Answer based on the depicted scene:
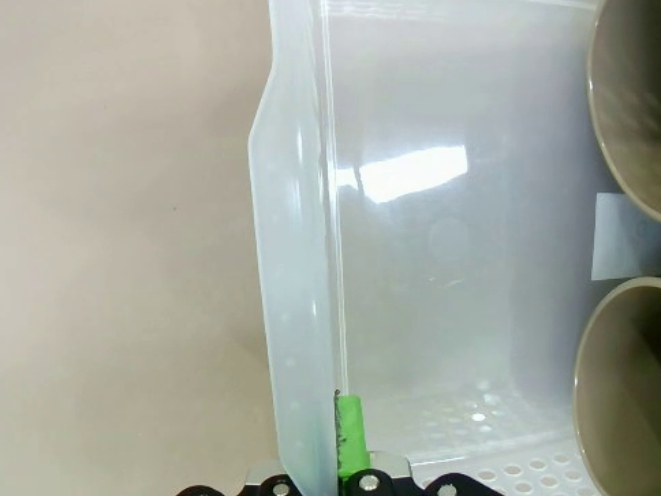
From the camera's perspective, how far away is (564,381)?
0.635 feet

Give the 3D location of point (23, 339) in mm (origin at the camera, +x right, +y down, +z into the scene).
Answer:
(-152, 44, 211)

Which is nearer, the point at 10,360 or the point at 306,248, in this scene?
the point at 306,248

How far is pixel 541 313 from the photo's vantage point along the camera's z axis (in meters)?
0.187

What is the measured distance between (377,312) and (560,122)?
0.334 feet

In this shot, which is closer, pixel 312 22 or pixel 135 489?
pixel 312 22

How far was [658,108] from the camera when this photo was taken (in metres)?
0.147

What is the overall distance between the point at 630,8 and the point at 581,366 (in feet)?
0.427

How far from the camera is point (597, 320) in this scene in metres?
0.163

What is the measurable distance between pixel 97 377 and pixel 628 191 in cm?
23.9

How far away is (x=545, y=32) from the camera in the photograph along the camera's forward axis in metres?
0.164

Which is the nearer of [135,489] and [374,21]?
[374,21]

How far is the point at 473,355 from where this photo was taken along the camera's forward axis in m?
0.191

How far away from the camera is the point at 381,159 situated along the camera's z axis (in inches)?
6.82

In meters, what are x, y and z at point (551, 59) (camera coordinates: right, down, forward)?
(0.084, -0.072, 0.166)

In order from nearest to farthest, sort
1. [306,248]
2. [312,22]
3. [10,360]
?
[306,248] → [312,22] → [10,360]

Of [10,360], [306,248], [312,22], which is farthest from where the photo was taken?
[10,360]

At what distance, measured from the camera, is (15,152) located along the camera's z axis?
0.627 ft

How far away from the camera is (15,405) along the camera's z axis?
0.721 feet

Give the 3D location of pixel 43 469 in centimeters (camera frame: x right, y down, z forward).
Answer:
(-16.4, 12.5, 22.9)

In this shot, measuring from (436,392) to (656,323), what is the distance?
0.094 meters

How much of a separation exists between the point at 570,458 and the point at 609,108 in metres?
0.147

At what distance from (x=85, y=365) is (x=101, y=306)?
3.4cm
